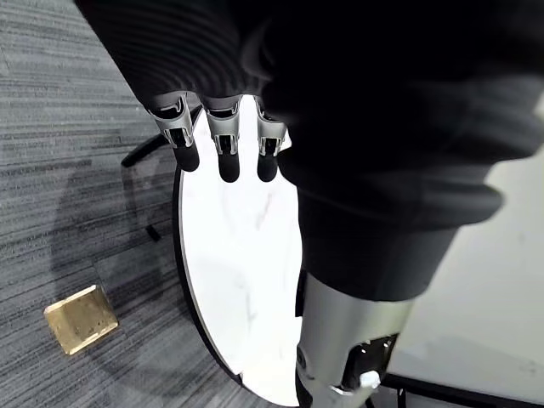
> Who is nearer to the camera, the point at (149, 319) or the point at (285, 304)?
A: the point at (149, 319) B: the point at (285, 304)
B
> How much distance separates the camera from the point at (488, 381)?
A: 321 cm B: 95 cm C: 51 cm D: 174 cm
B
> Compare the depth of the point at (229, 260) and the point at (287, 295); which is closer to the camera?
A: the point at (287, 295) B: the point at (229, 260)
B
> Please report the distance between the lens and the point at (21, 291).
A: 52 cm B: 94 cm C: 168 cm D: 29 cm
A
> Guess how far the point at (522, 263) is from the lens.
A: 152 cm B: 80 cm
B
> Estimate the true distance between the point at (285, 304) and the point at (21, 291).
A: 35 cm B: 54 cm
B
